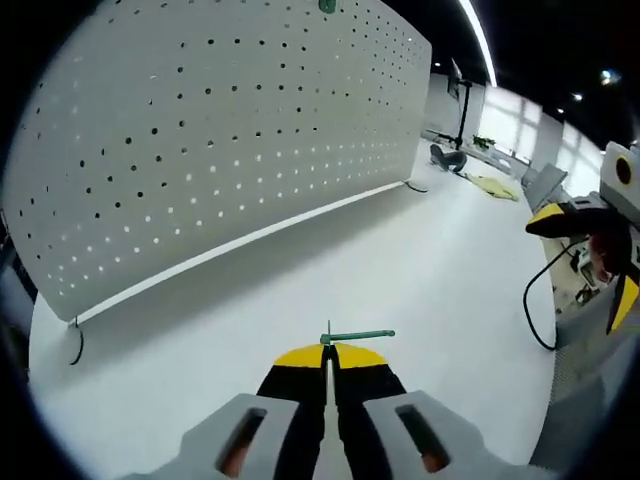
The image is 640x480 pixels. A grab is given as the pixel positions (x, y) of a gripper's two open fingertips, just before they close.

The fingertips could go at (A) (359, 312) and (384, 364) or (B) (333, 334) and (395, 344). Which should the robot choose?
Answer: A

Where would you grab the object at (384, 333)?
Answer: [[362, 325], [374, 352]]

